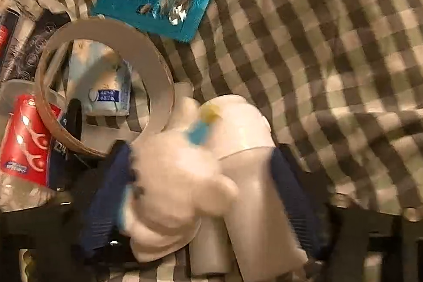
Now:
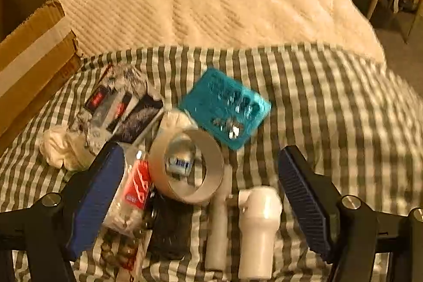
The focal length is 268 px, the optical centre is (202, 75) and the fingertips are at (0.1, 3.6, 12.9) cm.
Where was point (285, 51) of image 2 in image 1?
out of view
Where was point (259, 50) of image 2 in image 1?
out of view
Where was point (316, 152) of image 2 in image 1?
[330, 2]
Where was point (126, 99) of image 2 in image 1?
[10, 22]
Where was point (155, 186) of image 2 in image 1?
[56, 139]
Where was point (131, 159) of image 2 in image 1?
[11, 101]
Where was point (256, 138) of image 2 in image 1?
[218, 18]
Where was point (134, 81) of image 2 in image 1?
out of view
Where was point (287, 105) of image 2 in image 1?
out of view
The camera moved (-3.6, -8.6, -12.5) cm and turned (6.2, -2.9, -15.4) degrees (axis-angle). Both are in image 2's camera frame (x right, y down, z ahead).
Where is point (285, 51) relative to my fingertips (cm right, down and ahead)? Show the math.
Same point in image 1: out of view, so can't triangulate
Estimated depth ≈ 34.0 cm
Right of the camera ≈ 10.9 cm
Down from the camera ≈ -3.2 cm
From the fingertips = (right, down, depth) - fingertips = (10.9, -3.2, 34.0) - (0.1, 3.6, 12.9) = (10.8, -6.8, 21.1) cm
Between the fingers? no
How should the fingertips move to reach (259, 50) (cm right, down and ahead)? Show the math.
Same point in image 1: out of view, so can't triangulate
Estimated depth ≈ 36.3 cm
Right of the camera ≈ 7.8 cm
Down from the camera ≈ -3.6 cm
From the fingertips = (right, down, depth) - fingertips = (7.8, -3.6, 36.3) - (0.1, 3.6, 12.9) = (7.7, -7.2, 23.4) cm
Between the fingers? no
